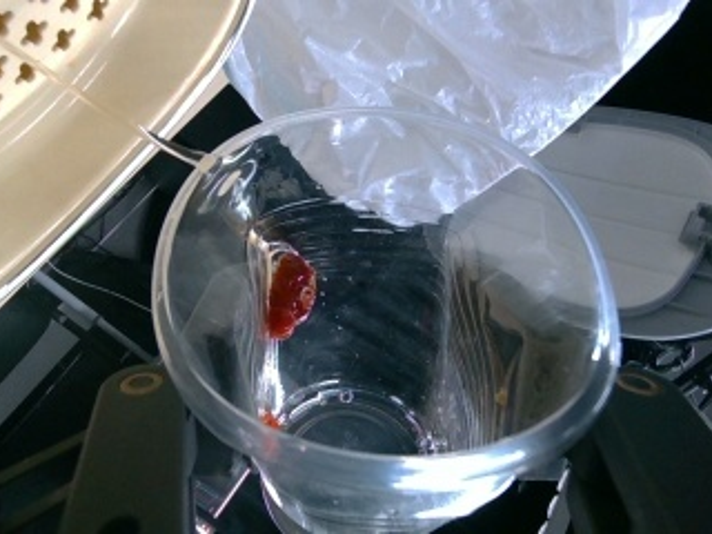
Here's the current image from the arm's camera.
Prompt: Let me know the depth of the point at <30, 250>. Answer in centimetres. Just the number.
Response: 18.3

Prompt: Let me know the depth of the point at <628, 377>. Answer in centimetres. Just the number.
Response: 7.9

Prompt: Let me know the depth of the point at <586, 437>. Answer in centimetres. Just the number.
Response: 7.2

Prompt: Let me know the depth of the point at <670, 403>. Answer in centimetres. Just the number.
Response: 7.3

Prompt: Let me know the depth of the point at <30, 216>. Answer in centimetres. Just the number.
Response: 18.9

